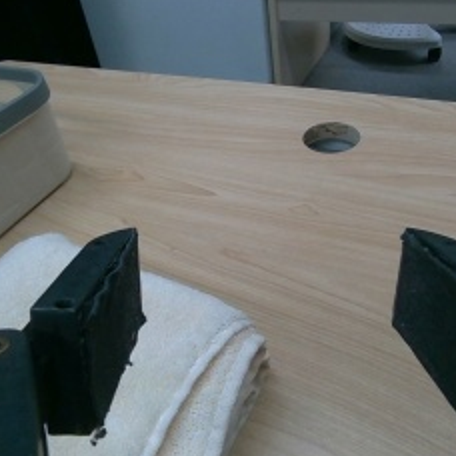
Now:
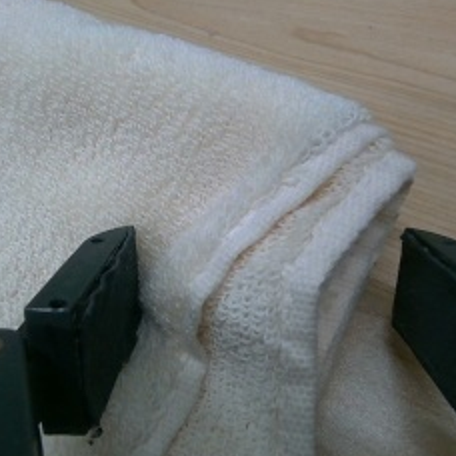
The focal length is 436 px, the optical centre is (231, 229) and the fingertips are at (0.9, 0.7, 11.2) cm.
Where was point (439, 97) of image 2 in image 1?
[297, 295]
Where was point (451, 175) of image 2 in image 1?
[299, 341]
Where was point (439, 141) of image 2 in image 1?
[296, 321]
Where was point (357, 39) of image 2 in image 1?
[256, 257]
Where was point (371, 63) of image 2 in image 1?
[263, 273]
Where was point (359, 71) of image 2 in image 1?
[256, 277]
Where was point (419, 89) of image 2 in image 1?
[287, 290]
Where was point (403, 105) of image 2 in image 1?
[278, 300]
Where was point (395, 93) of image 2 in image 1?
[274, 292]
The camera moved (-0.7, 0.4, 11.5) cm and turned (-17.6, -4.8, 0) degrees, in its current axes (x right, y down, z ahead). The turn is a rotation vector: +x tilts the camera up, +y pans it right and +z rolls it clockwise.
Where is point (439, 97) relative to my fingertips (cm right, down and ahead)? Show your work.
In image 1: (297, 295)
Lens distortion: small
With the camera's turn undone = (297, 295) rotated by (17.6, 4.8, 0) degrees = (335, 160)
Disparity in x = 335 - 439 = -104 px
Pixels from centre = 335 - 231 = 104 px
Depth = (focal length * move right - pixels from centre * move ahead) / disparity = (436 * (-0.7) - 104 * 11.5) / (-104) = (-305.2 - 1196) / (-104) = -1501.2 / (-104) = 14.4 cm
Right of the camera = (x - centre x) * depth / focal length = (439 - 231) * 14.4 / 436 = 6.9 cm
Down from the camera = (y - centre y) * depth / focal length = (97 - 229) * 14.4 / 436 = -4.4 cm
Offset = (right, down, depth) - fingertips = (6.9, -4.4, 14.4) - (0.9, 0.7, 11.2) = (6.0, -5.1, 3.2) cm
If I closed now, would that point be between the fingertips? no
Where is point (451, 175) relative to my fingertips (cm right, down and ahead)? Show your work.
In image 1: (299, 341)
Lens distortion: small
With the camera's turn undone = (299, 341) rotated by (17.6, 4.8, 0) degrees = (335, 205)
Disparity in x = 335 - 451 = -116 px
Pixels from centre = 335 - 231 = 104 px
Depth = (focal length * move right - pixels from centre * move ahead) / disparity = (436 * (-0.7) - 104 * 11.5) / (-116) = (-305.2 - 1196) / (-116) = -1501.2 / (-116) = 12.9 cm
Right of the camera = (x - centre x) * depth / focal length = (451 - 231) * 12.9 / 436 = 6.5 cm
Down from the camera = (y - centre y) * depth / focal length = (175 - 229) * 12.9 / 436 = -1.6 cm
Offset = (right, down, depth) - fingertips = (6.5, -1.6, 12.9) - (0.9, 0.7, 11.2) = (5.6, -2.3, 1.7) cm
If I closed now, would that point be between the fingertips? no
